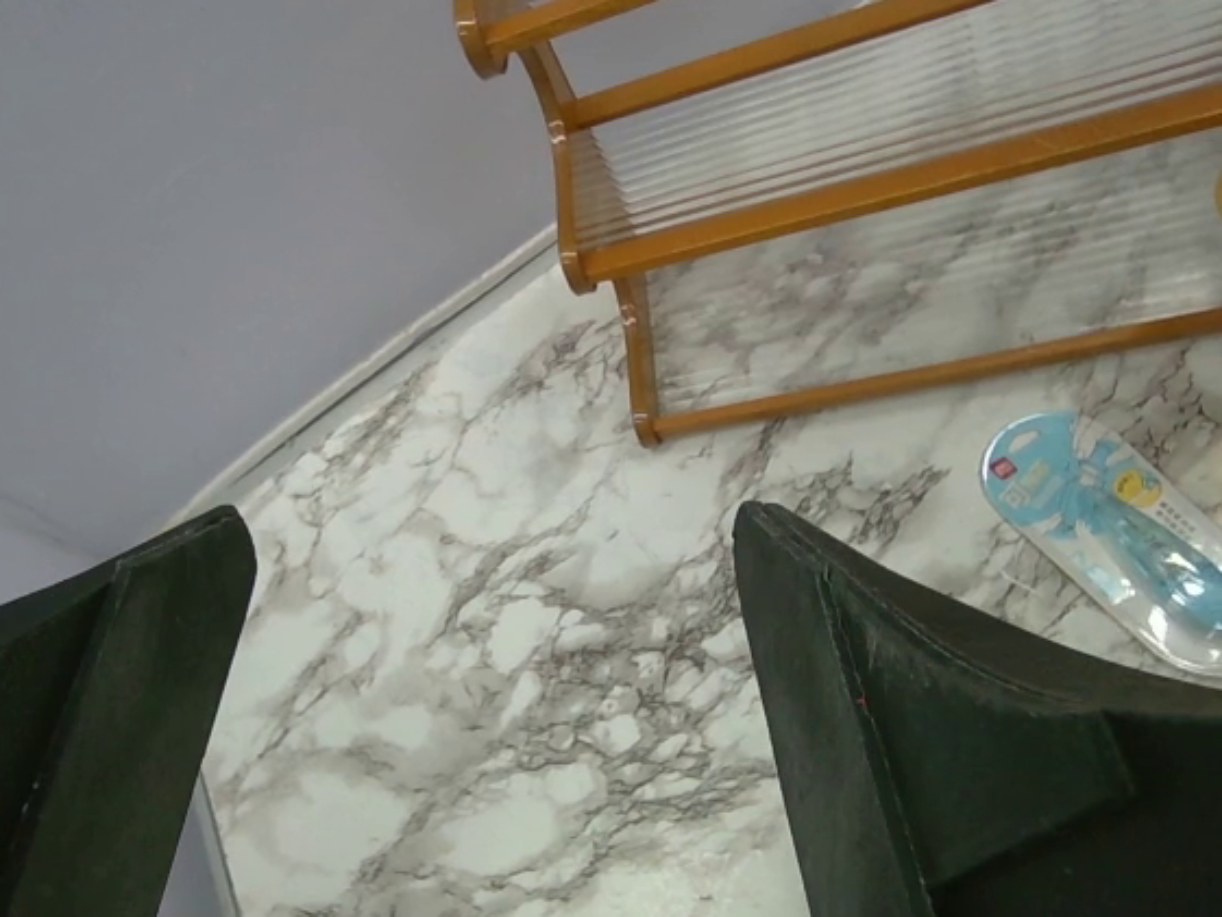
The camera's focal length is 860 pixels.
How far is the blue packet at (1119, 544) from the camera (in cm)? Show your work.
Real size ≈ 7.7 cm
Edges: (1081, 587), (1173, 485)
Size in the image = √((1173 − 1081)² + (587 − 485)²) = 137 px
Distance = focal length × real size ÷ size in the image = 860 × 7.7 ÷ 137 = 48.3 cm
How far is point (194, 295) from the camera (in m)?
0.63
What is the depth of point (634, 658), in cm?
54.6
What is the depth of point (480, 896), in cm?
52.0
